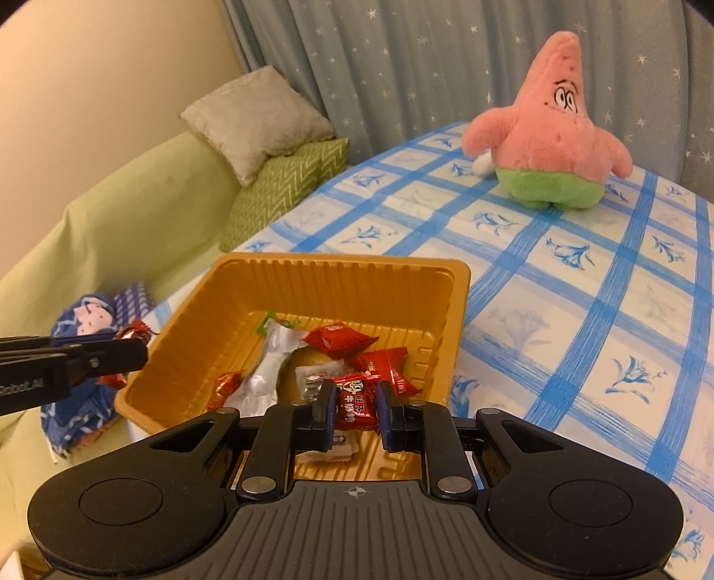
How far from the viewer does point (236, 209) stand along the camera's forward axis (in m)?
1.072

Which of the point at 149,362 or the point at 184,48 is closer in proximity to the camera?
the point at 149,362

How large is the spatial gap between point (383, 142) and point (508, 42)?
628 mm

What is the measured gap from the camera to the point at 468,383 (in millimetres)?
260

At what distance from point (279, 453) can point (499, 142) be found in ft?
1.375

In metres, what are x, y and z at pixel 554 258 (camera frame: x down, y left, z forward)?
(-0.056, -0.222, 0.325)

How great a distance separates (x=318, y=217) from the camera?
50.1cm

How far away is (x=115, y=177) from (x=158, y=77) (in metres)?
0.508

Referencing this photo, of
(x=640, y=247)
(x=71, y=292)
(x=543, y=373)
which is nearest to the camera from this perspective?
(x=543, y=373)

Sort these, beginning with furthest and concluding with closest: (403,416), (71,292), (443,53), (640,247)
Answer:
(71,292) → (443,53) → (640,247) → (403,416)

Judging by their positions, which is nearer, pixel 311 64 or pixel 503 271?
pixel 503 271

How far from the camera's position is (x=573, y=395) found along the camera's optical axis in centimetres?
22.3

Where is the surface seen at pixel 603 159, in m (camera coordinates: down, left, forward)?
(-0.188, -0.308, 0.301)

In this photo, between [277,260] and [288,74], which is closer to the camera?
[277,260]

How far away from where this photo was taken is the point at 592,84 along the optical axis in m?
0.455

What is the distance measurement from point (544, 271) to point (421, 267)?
155 mm

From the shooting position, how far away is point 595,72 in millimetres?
426

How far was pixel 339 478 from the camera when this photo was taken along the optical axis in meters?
0.227

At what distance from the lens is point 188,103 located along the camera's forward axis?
1118 mm

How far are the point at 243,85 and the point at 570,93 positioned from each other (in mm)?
1159

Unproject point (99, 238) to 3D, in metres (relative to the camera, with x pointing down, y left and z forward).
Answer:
(-0.248, 0.905, 0.902)

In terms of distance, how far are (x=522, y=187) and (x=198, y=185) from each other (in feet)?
3.672

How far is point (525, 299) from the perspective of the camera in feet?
0.992
